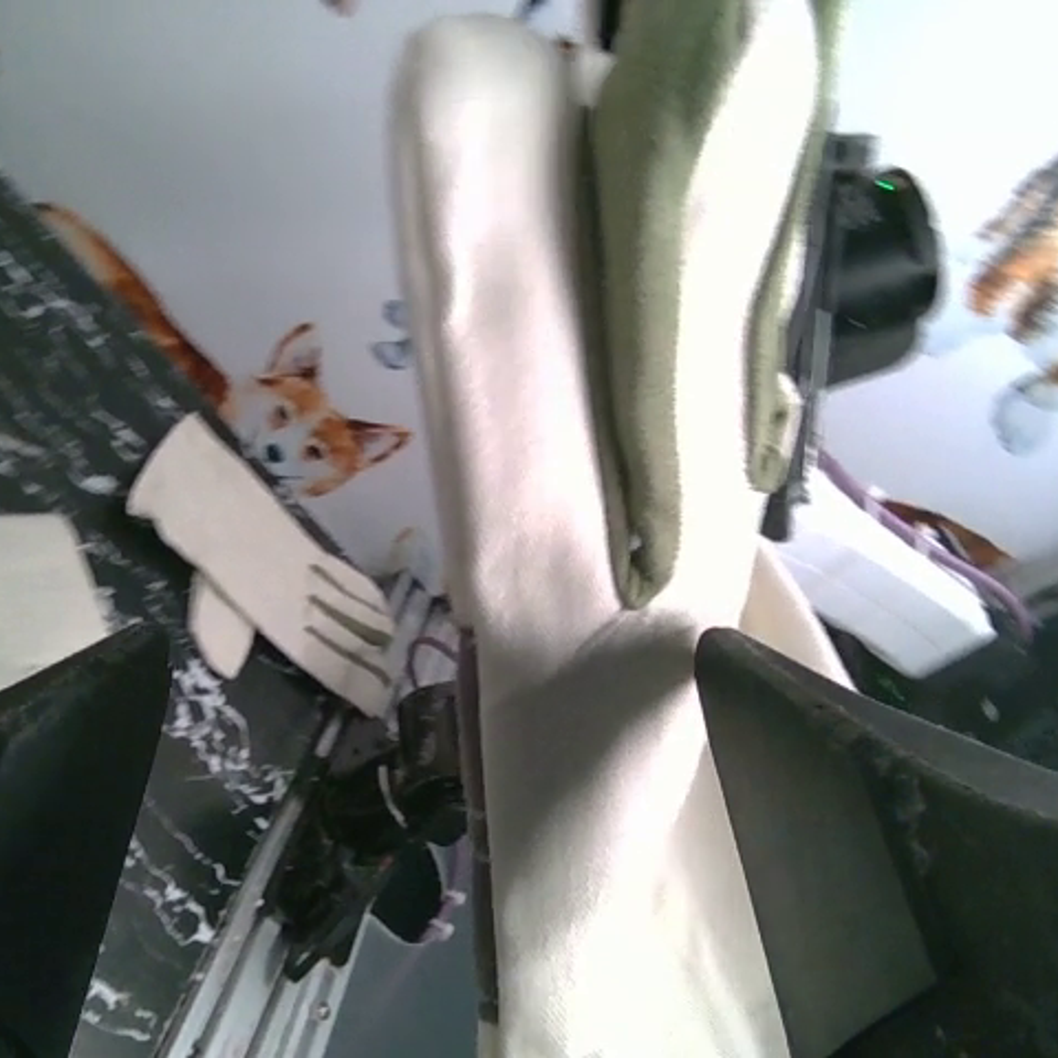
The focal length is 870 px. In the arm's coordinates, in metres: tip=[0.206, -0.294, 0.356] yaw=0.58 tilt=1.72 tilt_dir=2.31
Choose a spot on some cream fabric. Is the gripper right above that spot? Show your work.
Cream fabric: at (631, 957)
Spot straight below the gripper: (430, 645)
Offset right in the image ≈ 0.057 m
Offset up in the image ≈ -0.031 m
Image right, in the arm's axes = (cos(yaw), sin(yaw)) = (cos(0.58), sin(0.58)) = (0.836, 0.548)
Image up, in the arm's axes = (-sin(yaw), cos(yaw)) = (-0.548, 0.836)
Move = offset right × image right + offset up × image up = 0.057 × (0.836, 0.548) + (-0.031) × (-0.548, 0.836) = (0.065, 0.005) m
New position = tip + move = (0.206, -0.294) + (0.065, 0.005) = (0.271, -0.289) m
Distance to move = √(0.065² + 0.005²) = 0.065 m
Lined up (within 0.02 m)? 0.065 ≥ 0.02, so no
